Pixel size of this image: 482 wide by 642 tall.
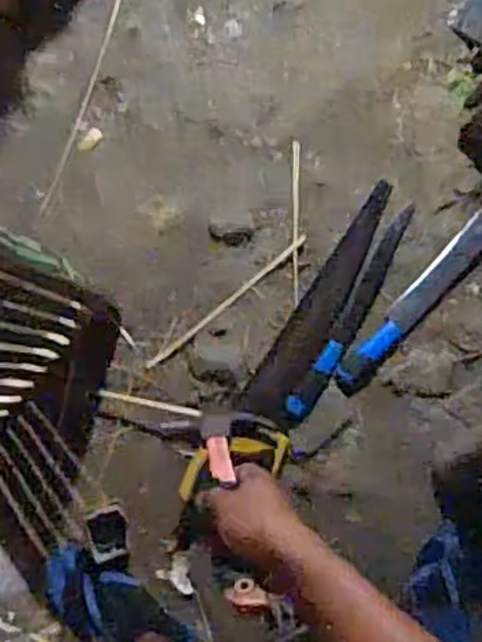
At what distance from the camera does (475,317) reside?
4.133ft

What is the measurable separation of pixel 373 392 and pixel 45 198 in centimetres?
62.9

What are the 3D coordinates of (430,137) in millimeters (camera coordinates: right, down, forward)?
(323, -312, 1298)

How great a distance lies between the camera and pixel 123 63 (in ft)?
4.296

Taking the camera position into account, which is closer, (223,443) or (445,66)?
(223,443)

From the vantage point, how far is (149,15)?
1.303 meters

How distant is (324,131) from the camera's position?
1298 millimetres

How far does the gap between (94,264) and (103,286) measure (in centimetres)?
3.9

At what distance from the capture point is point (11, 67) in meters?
1.266

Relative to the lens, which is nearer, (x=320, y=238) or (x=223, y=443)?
(x=223, y=443)

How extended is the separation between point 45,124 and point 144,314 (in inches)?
13.90

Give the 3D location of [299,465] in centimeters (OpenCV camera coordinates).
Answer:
(9.7, 23.8, 126.5)

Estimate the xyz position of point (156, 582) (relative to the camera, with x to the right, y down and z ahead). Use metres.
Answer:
(-0.137, 0.425, 1.253)

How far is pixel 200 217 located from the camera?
1304mm

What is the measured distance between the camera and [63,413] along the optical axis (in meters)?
1.263

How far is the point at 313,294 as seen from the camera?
1.284 meters

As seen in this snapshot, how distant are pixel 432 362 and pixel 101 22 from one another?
0.790 metres

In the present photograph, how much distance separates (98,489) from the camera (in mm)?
1276

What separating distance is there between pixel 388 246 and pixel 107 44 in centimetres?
57.9

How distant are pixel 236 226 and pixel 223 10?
1.195 feet
